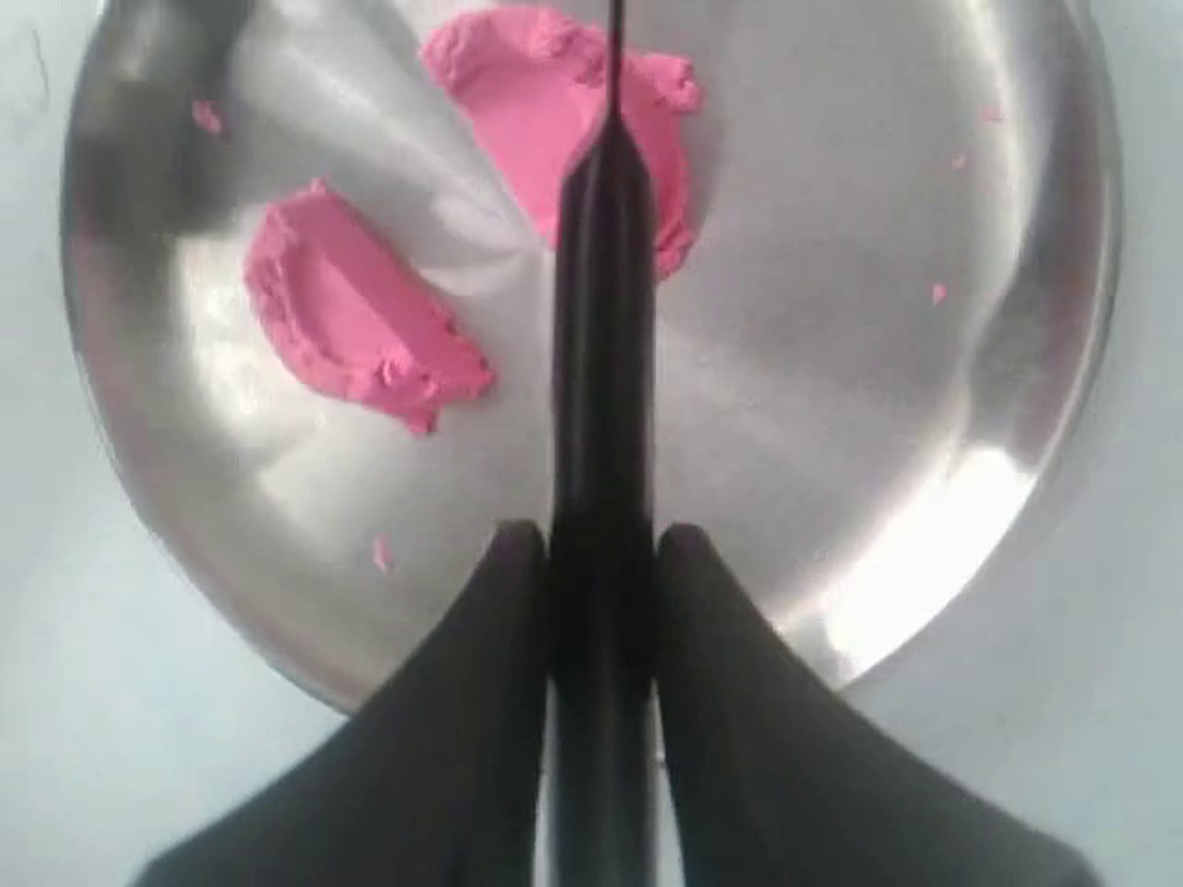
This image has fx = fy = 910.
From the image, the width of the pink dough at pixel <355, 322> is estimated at 4 centimetres.
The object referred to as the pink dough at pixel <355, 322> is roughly 7 centimetres long.
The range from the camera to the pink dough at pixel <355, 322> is 24 centimetres.
